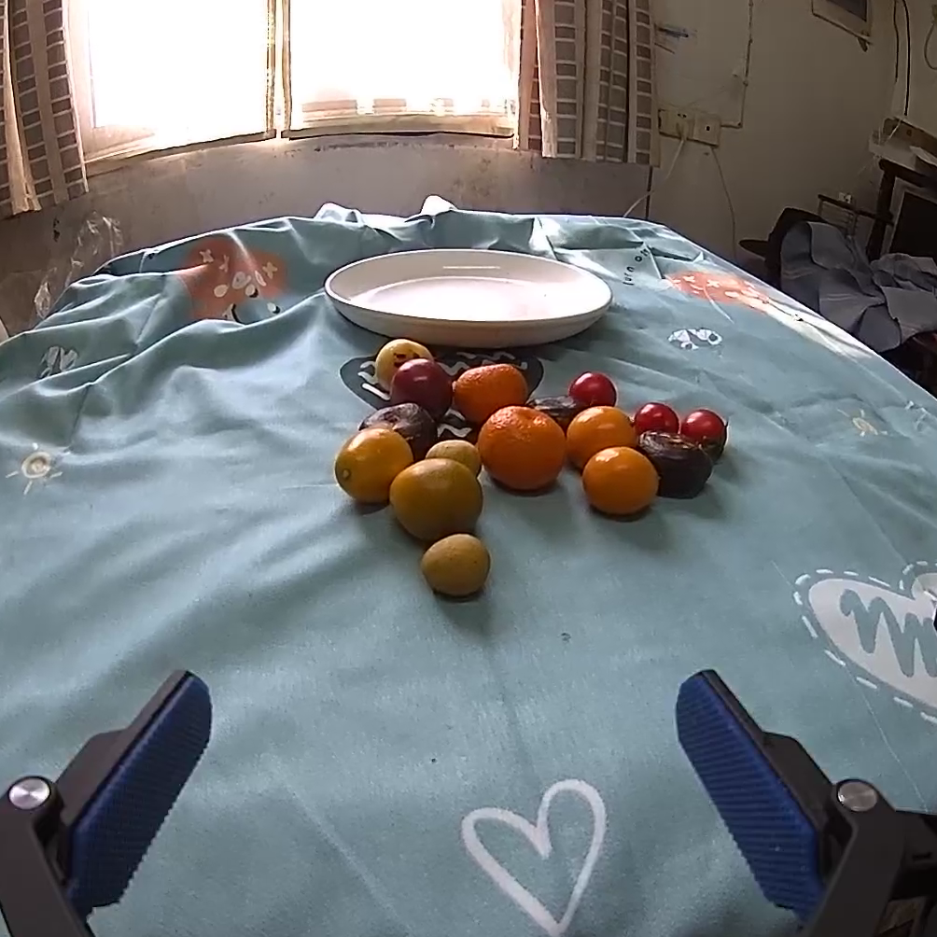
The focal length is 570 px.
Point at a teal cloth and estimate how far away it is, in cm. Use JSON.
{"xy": [442, 859], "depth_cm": 14.3}
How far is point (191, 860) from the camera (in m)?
0.138
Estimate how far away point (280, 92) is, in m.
0.966
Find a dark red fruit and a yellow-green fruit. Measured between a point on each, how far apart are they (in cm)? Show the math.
Dark red fruit: at (422, 383), depth: about 33.9 cm
Yellow-green fruit: at (458, 564), depth: about 23.4 cm
Gap across the image: about 10.0 cm
Depth gap = 33.9 - 23.4 = 10.5 cm
Distance = sqrt(gap across the image^2 + depth gap^2) = sqrt(10.0^2 + 10.5^2) = 14.5 cm
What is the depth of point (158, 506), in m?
0.284
